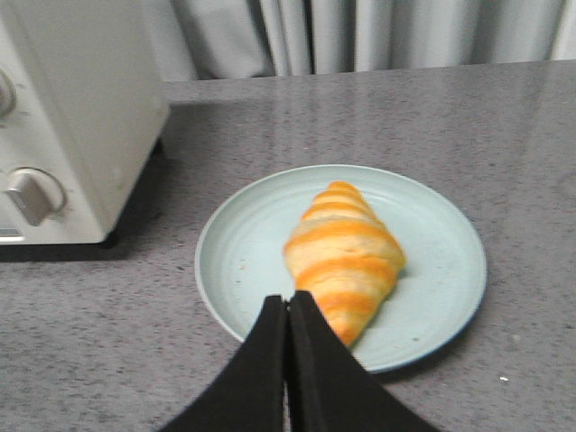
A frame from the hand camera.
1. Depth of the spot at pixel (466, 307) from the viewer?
28 cm.
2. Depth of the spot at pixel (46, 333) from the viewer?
31 cm.
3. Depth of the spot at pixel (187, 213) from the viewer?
40 cm.
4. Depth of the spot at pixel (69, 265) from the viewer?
36 cm.
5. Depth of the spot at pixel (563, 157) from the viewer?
42 cm.
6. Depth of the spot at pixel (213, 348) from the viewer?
29 cm.
